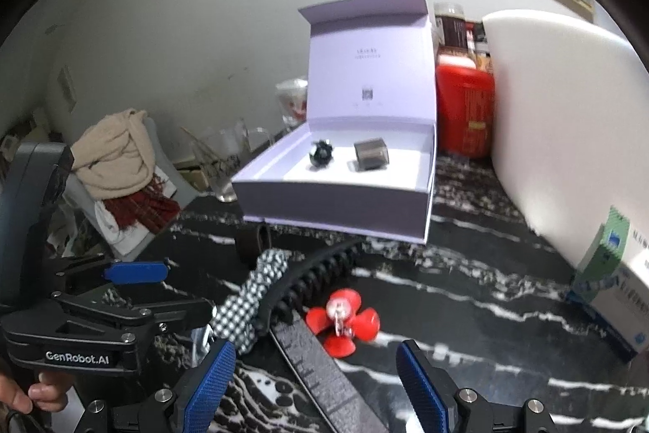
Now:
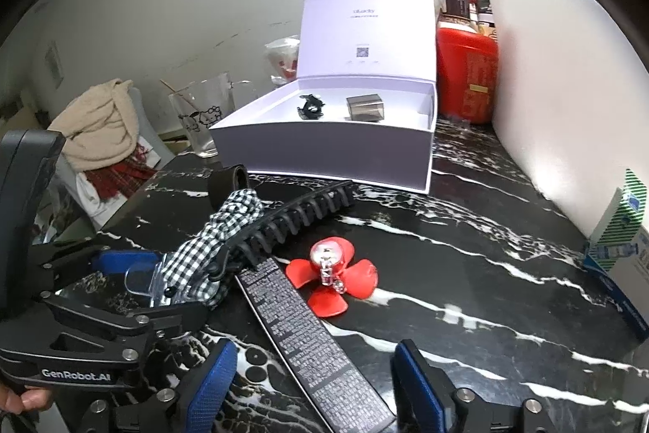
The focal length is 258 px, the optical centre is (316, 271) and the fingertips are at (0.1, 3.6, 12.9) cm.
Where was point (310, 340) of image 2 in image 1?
[327, 376]
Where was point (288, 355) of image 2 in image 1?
[311, 387]
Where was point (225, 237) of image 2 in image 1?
[262, 295]
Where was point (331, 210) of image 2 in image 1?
[345, 267]
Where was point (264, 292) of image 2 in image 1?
[290, 338]
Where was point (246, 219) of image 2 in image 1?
[277, 277]
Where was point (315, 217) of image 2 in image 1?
[334, 274]
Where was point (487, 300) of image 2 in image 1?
[473, 338]
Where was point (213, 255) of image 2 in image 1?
[254, 312]
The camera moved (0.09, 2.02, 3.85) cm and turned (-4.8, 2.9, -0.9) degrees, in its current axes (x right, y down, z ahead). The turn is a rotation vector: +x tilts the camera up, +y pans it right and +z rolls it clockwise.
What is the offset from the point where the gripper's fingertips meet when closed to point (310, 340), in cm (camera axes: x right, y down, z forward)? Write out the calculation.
In image 1: (327, 376)
Lens distortion: too large to triangulate
Depth ≈ 11.7 cm
Right of the camera = (x − centre x) × depth / focal length = (310 − 316) × 11.7 / 258 = -0.3 cm
Down from the camera = (y − centre y) × depth / focal length = (340 − 271) × 11.7 / 258 = 3.1 cm
Offset = (right, down, depth) − fingertips = (-0.3, 3.1, 11.7) − (0.1, 3.6, 12.9) = (-0.4, -0.5, -1.2) cm
Between the fingers? yes
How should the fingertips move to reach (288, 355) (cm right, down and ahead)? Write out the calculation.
In image 1: (311, 387)
Lens distortion: small
Without the rotation = (311, 387) rotated by (4.8, -2.9, 0.9) degrees = (297, 362)
Parallax in x = 297 − 288 = 9 px, too small to triangulate
Depth ≈ 11.4 cm
Right of the camera ≈ -1.3 cm
Down from the camera ≈ 3.9 cm
Offset = (right, down, depth) − fingertips = (-1.3, 3.9, 11.4) − (0.1, 3.6, 12.9) = (-1.4, 0.3, -1.5) cm
Between the fingers? yes
